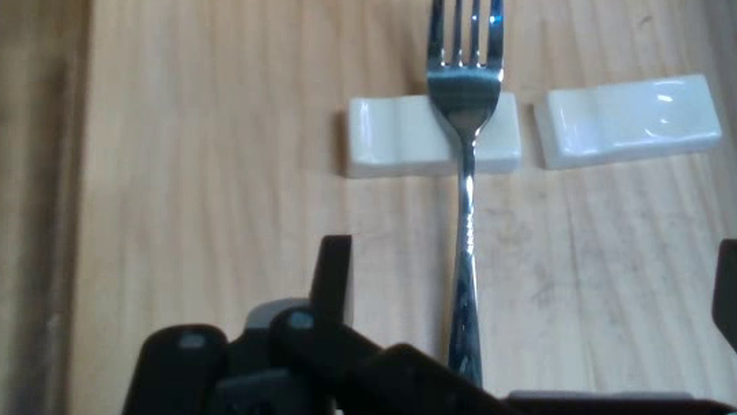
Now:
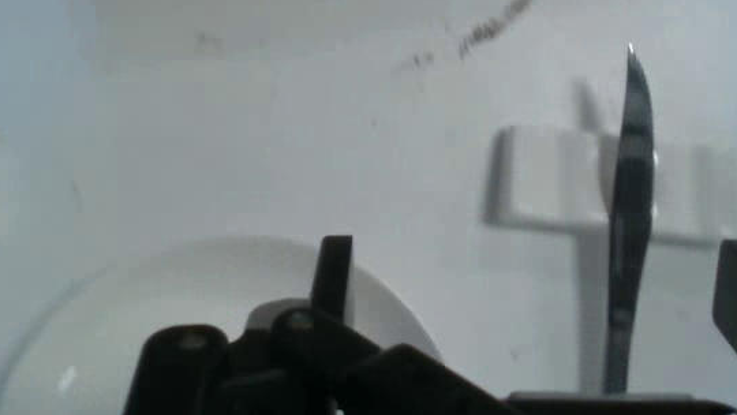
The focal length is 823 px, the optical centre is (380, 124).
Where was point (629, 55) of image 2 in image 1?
out of view
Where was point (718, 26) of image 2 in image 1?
out of view
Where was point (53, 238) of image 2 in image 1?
out of view
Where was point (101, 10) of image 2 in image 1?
out of view
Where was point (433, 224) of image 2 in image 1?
out of view
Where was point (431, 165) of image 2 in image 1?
out of view
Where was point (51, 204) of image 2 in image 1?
out of view
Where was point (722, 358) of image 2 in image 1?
out of view
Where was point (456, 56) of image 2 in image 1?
out of view
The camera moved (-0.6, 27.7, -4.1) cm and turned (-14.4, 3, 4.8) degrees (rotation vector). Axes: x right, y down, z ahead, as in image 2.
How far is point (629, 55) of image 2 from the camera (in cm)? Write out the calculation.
In image 1: out of view, so can't triangulate
Depth ≈ 37.9 cm
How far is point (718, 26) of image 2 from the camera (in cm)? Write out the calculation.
In image 1: out of view, so can't triangulate
Depth ≈ 38.5 cm
